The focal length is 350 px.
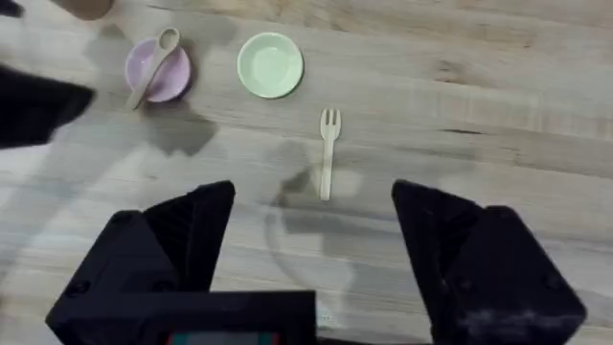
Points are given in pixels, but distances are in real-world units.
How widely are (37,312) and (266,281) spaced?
290 millimetres

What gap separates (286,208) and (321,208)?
0.140 ft

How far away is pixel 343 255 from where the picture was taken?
434mm

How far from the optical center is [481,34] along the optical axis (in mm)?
431

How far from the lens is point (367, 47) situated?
17.01 inches

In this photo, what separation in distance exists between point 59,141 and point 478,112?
0.521 metres

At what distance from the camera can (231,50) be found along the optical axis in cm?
43.4

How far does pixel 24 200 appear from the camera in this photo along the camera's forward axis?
43.7 cm

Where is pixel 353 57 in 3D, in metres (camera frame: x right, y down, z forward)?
(0.053, -0.136, 0.432)

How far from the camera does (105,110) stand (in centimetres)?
43.6

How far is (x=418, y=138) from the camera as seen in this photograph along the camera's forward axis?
432 mm

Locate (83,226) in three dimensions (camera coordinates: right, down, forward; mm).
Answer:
(-283, 74, 437)

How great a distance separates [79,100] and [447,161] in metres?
0.382

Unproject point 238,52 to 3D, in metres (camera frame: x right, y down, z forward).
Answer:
(-0.090, -0.143, 0.434)

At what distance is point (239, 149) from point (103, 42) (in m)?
0.216

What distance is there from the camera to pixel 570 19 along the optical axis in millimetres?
430

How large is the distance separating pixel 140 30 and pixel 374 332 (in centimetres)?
47.5

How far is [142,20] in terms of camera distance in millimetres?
435
